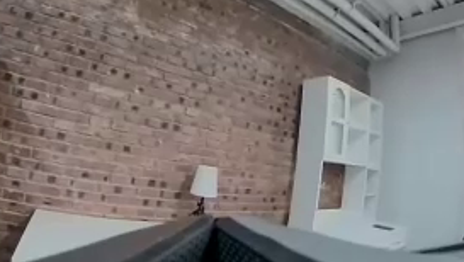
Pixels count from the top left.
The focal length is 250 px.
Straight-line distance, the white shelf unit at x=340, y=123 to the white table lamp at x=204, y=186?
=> About 122.0 cm apart.
